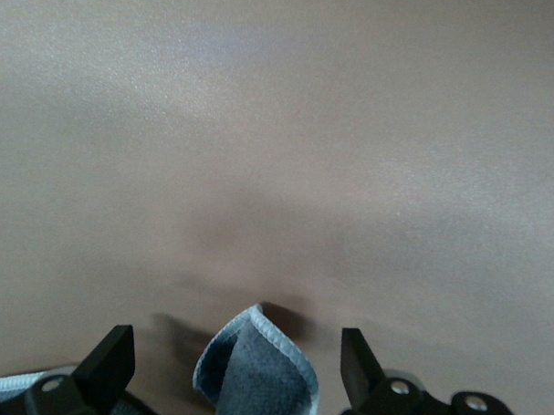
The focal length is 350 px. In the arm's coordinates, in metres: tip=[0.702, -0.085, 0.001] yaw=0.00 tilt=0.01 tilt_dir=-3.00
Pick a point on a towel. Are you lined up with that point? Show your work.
Towel: pixel (258, 379)
Going straight down, the gripper lands at: (241, 336)
Error right in the image ≈ 0.009 m
Error up in the image ≈ -0.002 m
Image right, in the arm's axes = (cos(yaw), sin(yaw)) = (cos(0.00), sin(0.00)) = (1.000, 0.000)
Image up, in the arm's axes = (-sin(yaw), cos(yaw)) = (0.000, 1.000)
Move = error right × image right + error up × image up = 0.009 × (1.000, 0.000) + (-0.002) × (0.000, 1.000) = (0.009, -0.002) m
Goal = tip + move = (0.702, -0.085) + (0.009, -0.002) = (0.711, -0.087) m
Length of the move = √(0.009² + (-0.002)²) = 0.009 m
Lined up (within 0.02 m)? 0.009 < 0.02, so yes
